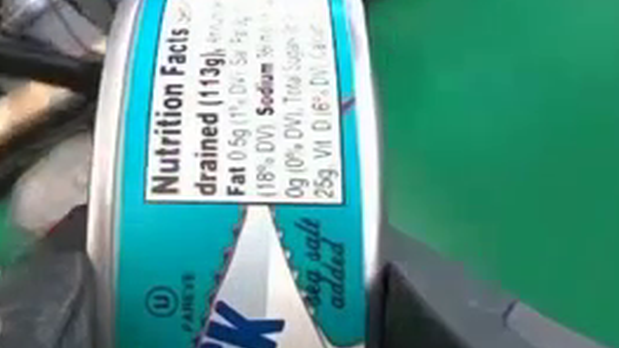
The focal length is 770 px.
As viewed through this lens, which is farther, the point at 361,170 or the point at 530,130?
the point at 530,130

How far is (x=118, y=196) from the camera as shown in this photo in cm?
8.7

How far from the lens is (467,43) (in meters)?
0.452

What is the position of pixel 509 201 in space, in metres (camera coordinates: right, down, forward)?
(0.083, 0.011, 0.353)

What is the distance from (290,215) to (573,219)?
26.6cm

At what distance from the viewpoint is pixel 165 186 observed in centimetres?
8.7

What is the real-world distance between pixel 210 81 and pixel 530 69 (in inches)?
13.45

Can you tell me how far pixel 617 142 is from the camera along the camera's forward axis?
0.353 metres

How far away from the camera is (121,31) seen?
0.323 ft

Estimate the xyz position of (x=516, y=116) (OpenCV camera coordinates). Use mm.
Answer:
(96, -29, 391)

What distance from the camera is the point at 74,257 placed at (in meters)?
0.084

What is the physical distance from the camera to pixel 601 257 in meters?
0.315

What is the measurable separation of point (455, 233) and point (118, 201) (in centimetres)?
27.9

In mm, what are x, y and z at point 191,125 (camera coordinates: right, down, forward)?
(-14, -6, 91)

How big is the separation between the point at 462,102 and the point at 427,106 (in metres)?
0.019

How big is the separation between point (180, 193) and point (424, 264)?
28mm

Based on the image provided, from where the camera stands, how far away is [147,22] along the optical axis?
99 millimetres

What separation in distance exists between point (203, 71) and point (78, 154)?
402 mm

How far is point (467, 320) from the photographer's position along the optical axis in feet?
0.252
